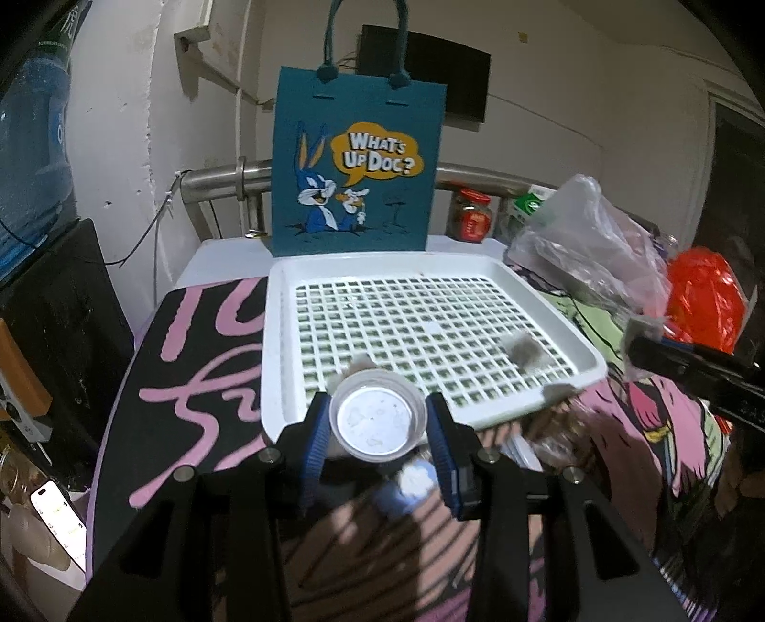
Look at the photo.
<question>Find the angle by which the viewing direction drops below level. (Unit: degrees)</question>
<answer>Roughly 34 deg.</answer>
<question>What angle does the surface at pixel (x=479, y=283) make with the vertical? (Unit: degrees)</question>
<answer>Roughly 89 deg.</answer>
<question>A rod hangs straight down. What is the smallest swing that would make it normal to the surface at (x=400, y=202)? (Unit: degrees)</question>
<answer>Roughly 84 deg.</answer>
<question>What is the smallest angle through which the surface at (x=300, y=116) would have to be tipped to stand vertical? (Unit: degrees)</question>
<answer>Roughly 1 deg.</answer>
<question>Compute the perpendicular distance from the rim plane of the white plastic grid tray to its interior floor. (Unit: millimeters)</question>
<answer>Roughly 26 mm.</answer>
